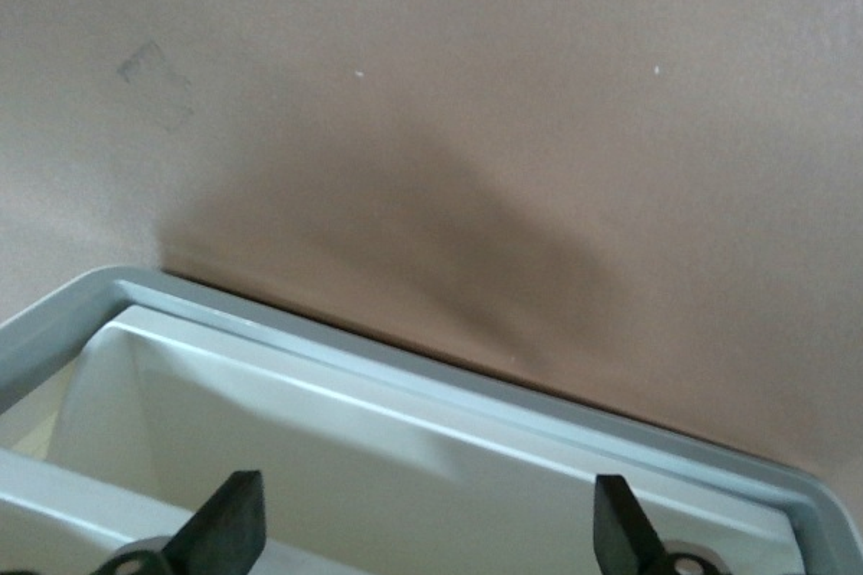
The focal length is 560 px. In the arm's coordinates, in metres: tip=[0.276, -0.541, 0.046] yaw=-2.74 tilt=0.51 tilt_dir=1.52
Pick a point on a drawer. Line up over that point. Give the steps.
Drawer: pixel (434, 433)
Going straight down, the gripper lands at: (430, 505)
Offset right in the picture ≈ -0.007 m
Offset up in the picture ≈ -0.001 m
Picture right, in the arm's axes = (cos(yaw), sin(yaw)) = (cos(-2.74), sin(-2.74)) = (-0.920, -0.391)
Picture up, in the arm's axes = (-sin(yaw), cos(yaw)) = (0.391, -0.920)
Move = offset right × picture right + offset up × picture up = -0.007 × (-0.920, -0.391) + (-0.001) × (0.391, -0.920) = (0.006, 0.004) m
Target = tip + move = (0.276, -0.541) + (0.006, 0.004) = (0.282, -0.537) m
Distance to move = √(0.006² + 0.004²) = 0.007 m
Lined up already (within 0.02 m)? 0.007 < 0.02, so yes
